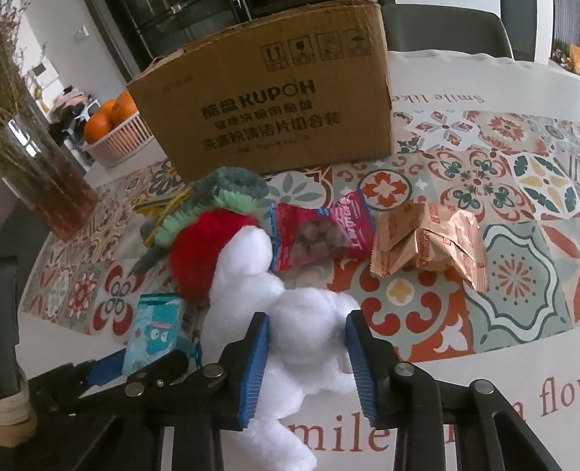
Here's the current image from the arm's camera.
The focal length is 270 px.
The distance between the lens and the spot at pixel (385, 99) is 19.6cm.
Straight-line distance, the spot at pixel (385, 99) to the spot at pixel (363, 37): 5.9cm.
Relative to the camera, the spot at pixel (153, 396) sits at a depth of 6.4cm.
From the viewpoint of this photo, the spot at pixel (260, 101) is 21.0cm away.
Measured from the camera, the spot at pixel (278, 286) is 14.1cm away.
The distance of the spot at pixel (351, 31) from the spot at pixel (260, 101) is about 9.6cm.
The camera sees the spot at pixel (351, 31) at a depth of 15.2cm.
